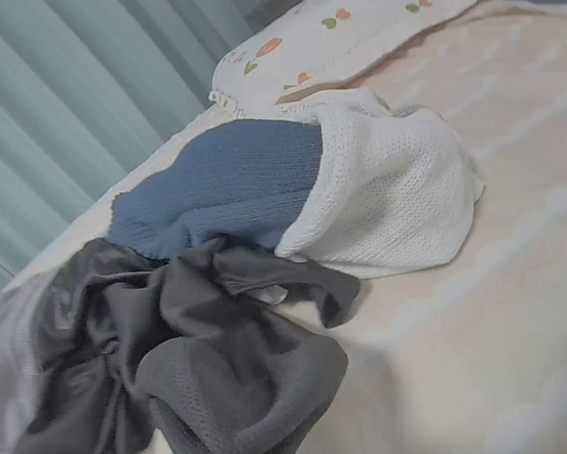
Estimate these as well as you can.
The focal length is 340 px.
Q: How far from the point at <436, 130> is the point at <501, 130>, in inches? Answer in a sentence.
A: It's about 4.6 inches.
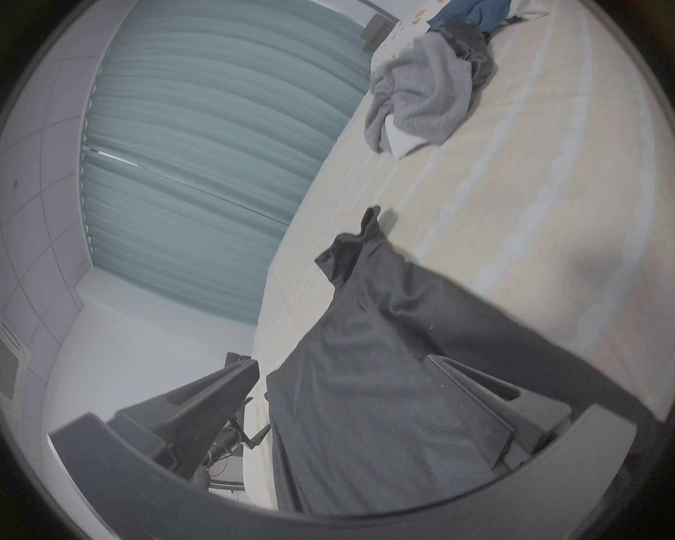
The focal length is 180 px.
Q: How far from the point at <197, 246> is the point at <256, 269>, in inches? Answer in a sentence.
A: It's about 25.1 inches.
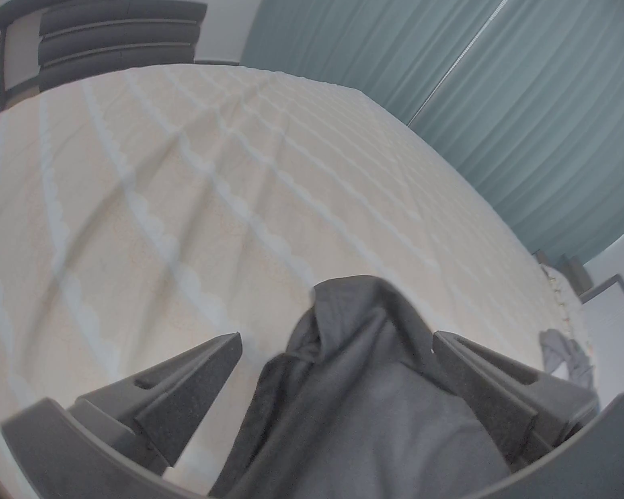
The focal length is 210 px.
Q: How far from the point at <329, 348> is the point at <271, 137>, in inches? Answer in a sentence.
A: It's about 10.7 inches.
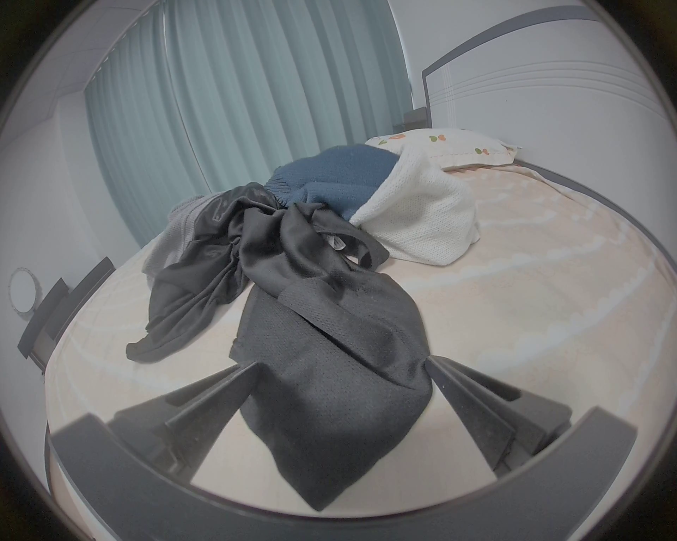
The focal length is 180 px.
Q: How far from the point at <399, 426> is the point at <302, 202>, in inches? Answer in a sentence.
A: It's about 8.3 inches.
